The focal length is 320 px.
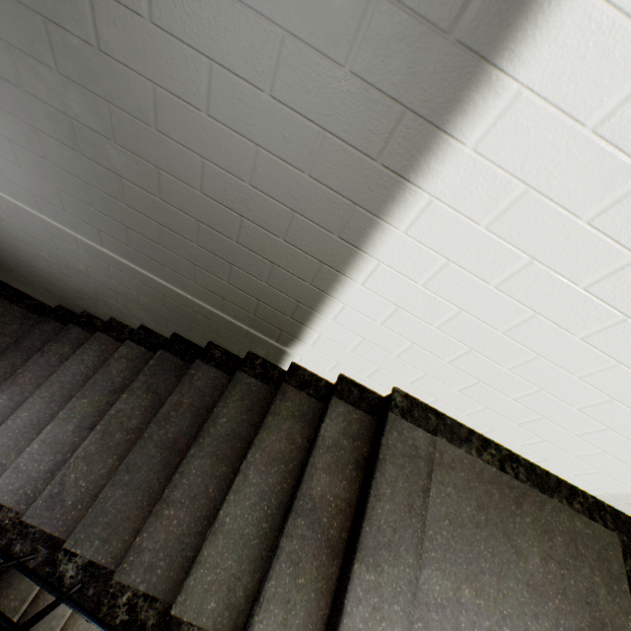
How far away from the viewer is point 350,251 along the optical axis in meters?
1.30

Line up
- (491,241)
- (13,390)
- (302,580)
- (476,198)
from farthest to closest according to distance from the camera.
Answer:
(13,390) > (302,580) > (491,241) > (476,198)

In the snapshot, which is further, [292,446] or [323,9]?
[292,446]

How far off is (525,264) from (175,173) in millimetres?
1389

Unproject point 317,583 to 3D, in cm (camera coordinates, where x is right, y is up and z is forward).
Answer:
(1, -123, 145)

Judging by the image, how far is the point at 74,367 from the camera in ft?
8.04

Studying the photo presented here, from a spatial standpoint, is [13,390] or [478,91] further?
[13,390]

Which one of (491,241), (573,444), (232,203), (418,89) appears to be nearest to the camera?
(418,89)

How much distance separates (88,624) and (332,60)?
437cm

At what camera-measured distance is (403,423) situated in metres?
1.82

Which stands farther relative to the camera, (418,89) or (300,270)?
(300,270)

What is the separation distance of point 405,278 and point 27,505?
2.50 metres

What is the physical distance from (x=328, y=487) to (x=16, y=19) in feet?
7.51

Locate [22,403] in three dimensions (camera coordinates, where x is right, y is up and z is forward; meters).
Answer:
(-2.20, -0.66, 2.37)

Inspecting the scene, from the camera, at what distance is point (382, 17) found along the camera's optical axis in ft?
2.47

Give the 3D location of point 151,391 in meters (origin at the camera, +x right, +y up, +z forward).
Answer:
(-1.16, -0.54, 2.24)

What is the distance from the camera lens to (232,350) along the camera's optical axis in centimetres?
238

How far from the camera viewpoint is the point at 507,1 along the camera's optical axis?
26.2 inches

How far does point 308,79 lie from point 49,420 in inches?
106

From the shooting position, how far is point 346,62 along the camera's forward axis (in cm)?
84

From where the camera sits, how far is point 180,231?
1.58m

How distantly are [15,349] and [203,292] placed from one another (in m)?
2.04

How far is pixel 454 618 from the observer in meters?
1.42
